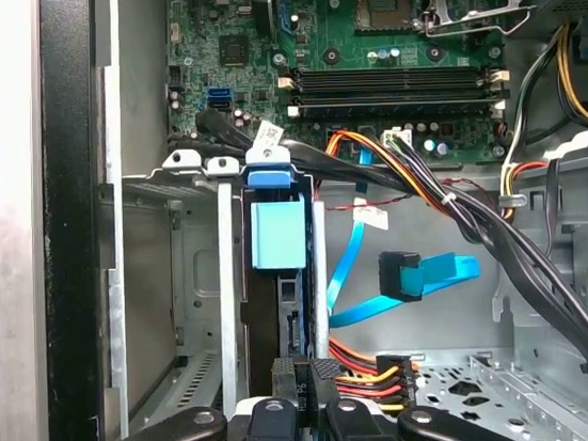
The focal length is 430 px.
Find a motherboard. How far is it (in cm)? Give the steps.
Position in the image: (311, 44)
Edges: (169, 56), (502, 60)
Apparent span = √((502 - 169)² + (60 - 56)²) = 333 px
Real span ≈ 24.2 cm
Depth = focal length × real span / apparent span = 430 × 24.2 / 333 = 31.2 cm
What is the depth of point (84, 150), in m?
0.151
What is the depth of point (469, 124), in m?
0.304
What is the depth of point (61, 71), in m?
0.152
